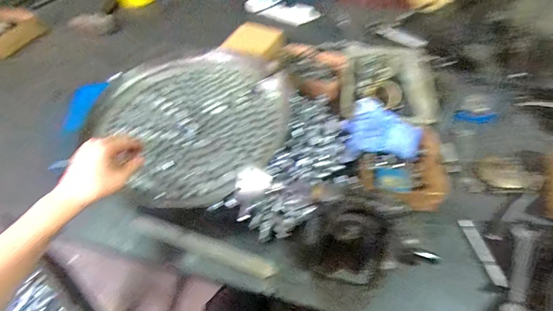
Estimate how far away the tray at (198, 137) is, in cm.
60.9
